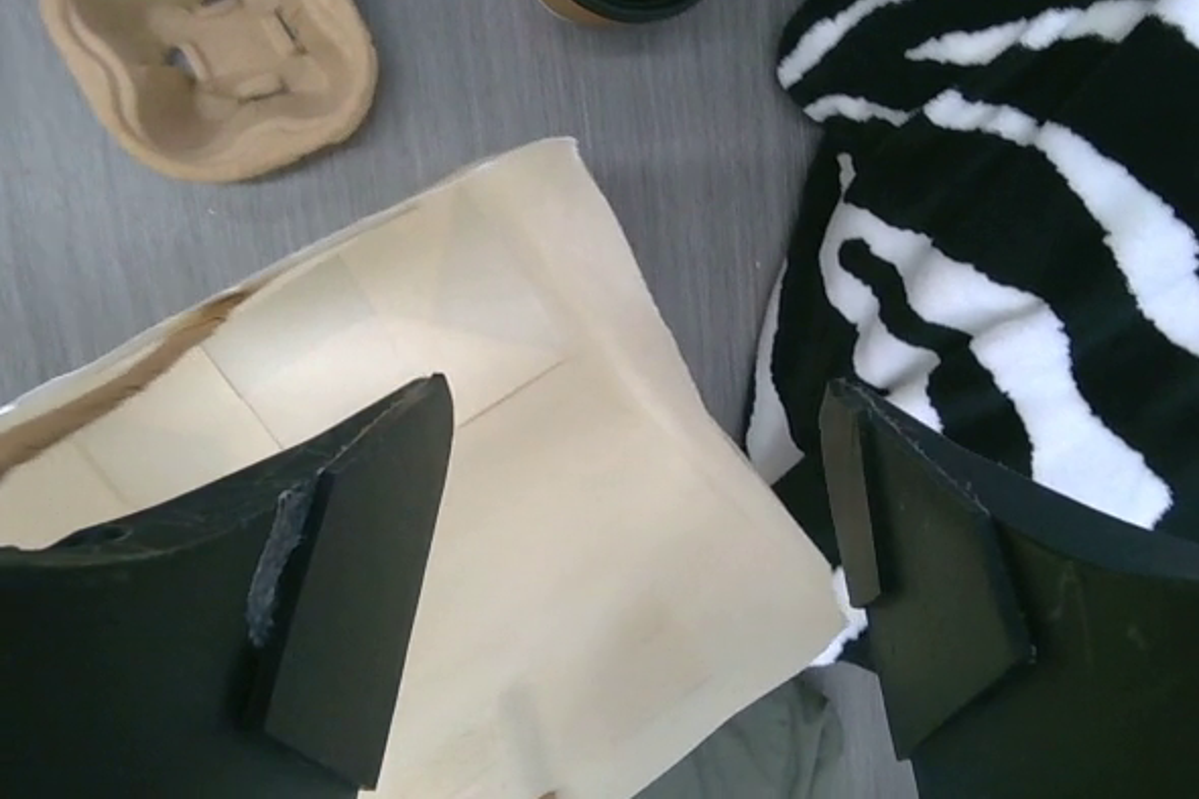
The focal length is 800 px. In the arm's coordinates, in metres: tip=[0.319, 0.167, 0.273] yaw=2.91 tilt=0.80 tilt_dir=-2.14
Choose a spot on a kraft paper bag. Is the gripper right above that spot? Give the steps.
Kraft paper bag: at (565, 554)
Spot straight below the gripper: (475, 282)
Offset right in the picture ≈ 0.040 m
Offset up in the picture ≈ -0.135 m
Picture right, in the arm's axes = (cos(yaw), sin(yaw)) = (cos(2.91), sin(2.91)) = (-0.973, 0.230)
Picture up, in the arm's axes = (-sin(yaw), cos(yaw)) = (-0.230, -0.973)
Move = offset right * picture right + offset up * picture up = 0.040 * (-0.973, 0.230) + (-0.135) * (-0.230, -0.973) = (-0.008, 0.141) m
New position = tip + move = (0.319, 0.167) + (-0.008, 0.141) = (0.311, 0.308) m
Length of the move = sqrt((-0.008)^2 + 0.141^2) = 0.141 m
Lined up (within 0.02 m)? 0.141 >= 0.02, so no
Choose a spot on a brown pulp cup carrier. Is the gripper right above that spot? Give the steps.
Brown pulp cup carrier: at (200, 17)
Spot straight below the gripper: (475, 282)
Offset right in the picture ≈ -0.114 m
Offset up in the picture ≈ 0.117 m
Picture right, in the arm's axes = (cos(yaw), sin(yaw)) = (cos(2.91), sin(2.91)) = (-0.973, 0.230)
Picture up, in the arm's axes = (-sin(yaw), cos(yaw)) = (-0.230, -0.973)
Move = offset right * picture right + offset up * picture up = -0.114 * (-0.973, 0.230) + 0.117 * (-0.230, -0.973) = (0.084, -0.140) m
New position = tip + move = (0.319, 0.167) + (0.084, -0.140) = (0.403, 0.027) m
Length of the move = sqrt(0.084^2 + (-0.140)^2) = 0.163 m
Lined up (within 0.02 m)? 0.163 >= 0.02, so no
